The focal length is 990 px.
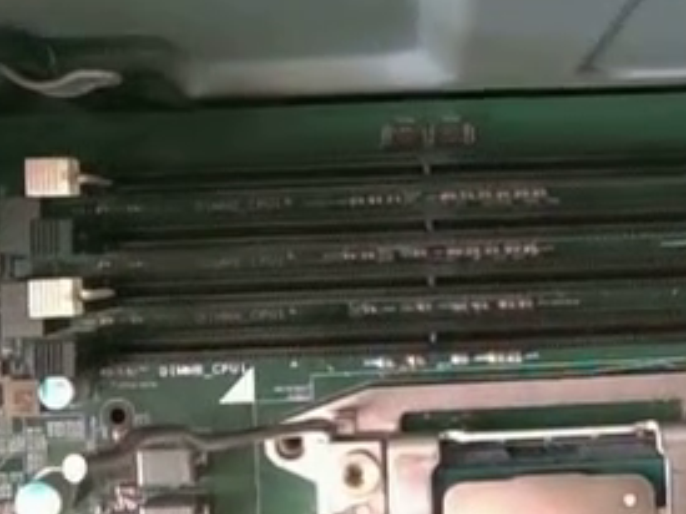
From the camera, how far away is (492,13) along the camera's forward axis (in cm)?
12.4

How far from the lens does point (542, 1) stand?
11.7 centimetres

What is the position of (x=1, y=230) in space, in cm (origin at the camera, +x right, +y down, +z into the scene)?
(-6.2, -0.5, 19.1)

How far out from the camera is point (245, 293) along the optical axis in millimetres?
187

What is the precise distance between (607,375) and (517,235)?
31mm

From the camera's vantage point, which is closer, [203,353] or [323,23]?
[323,23]

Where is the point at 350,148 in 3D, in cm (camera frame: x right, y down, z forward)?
(0.2, -2.0, 18.6)

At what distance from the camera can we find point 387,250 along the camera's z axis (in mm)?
184

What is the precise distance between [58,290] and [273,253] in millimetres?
37

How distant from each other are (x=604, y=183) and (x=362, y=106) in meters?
0.048

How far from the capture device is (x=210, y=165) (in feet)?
0.618

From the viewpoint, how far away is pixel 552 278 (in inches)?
7.11

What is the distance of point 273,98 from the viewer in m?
0.191

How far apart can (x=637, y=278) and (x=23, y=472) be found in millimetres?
120

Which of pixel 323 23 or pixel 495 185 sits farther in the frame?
pixel 495 185

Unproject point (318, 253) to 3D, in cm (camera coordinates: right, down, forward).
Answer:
(-0.4, -0.1, 18.5)

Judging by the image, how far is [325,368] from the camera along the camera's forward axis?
187mm

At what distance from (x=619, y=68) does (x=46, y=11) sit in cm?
9.1

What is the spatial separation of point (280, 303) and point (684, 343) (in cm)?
7.6

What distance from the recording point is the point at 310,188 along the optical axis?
18.5 cm
